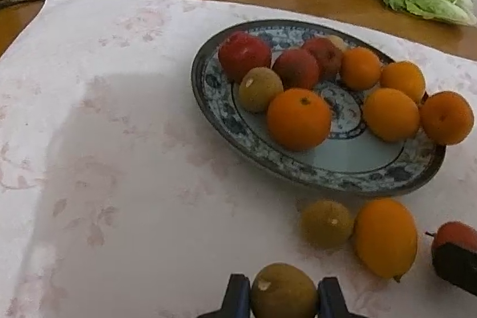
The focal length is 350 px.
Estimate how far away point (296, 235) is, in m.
0.171
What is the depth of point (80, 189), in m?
0.154
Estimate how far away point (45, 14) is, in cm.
24.1
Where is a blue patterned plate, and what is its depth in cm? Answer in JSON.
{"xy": [352, 162], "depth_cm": 20.3}
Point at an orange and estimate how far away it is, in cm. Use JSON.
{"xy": [299, 116], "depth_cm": 17.9}
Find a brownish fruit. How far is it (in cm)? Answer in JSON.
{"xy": [295, 67], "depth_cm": 20.2}
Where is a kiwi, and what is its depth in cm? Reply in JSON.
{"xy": [283, 294], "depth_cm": 11.1}
